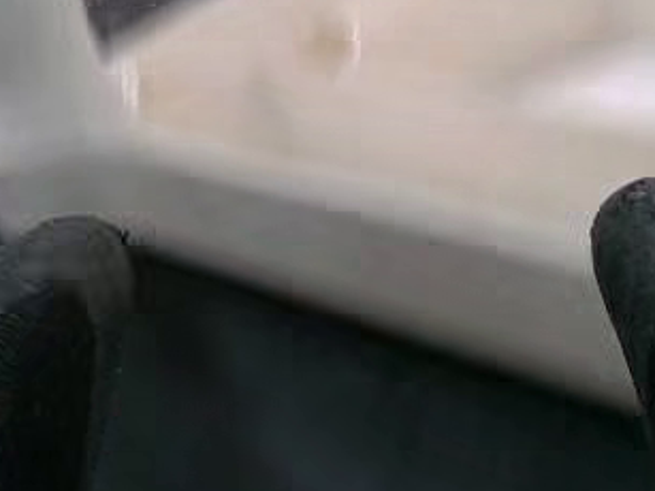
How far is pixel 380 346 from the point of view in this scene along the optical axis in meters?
0.193

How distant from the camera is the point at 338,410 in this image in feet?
0.604

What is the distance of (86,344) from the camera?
8.6 cm

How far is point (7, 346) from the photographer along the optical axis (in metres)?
0.072

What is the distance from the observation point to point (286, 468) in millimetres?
177

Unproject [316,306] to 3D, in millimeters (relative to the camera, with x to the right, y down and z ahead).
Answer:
(-3, 14, 203)

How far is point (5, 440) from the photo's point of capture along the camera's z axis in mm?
69

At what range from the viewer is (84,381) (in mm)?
85

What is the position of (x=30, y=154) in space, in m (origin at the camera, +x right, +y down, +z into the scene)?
(-0.080, -0.024, 0.229)

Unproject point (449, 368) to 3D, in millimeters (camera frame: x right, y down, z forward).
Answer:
(25, 25, 185)

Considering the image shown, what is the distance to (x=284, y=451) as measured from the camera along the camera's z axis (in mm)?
179

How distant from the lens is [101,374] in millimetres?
90
